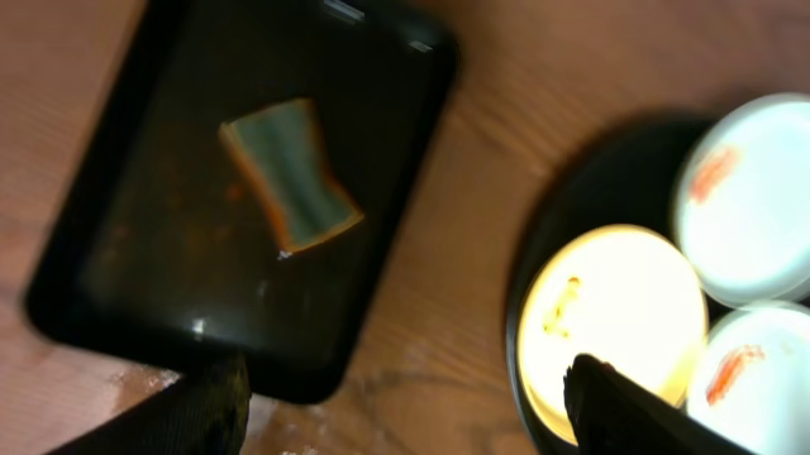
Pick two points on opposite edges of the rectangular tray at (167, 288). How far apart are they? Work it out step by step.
Actual size ≈ 18.9 cm
Edge pixels: (99, 124), (393, 233)
Size in pixels = √((393 - 99)² + (233 - 124)²) = 314 px
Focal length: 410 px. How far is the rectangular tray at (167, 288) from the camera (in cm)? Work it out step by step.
Depth = focal length × actual size / size in pixels = 410 × 18.9 / 314 = 24.7 cm
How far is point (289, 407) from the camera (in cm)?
29.9
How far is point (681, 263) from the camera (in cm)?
35.0
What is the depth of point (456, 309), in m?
0.327
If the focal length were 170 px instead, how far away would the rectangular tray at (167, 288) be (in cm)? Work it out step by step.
Depth = focal length × actual size / size in pixels = 170 × 18.9 / 314 = 10.2 cm
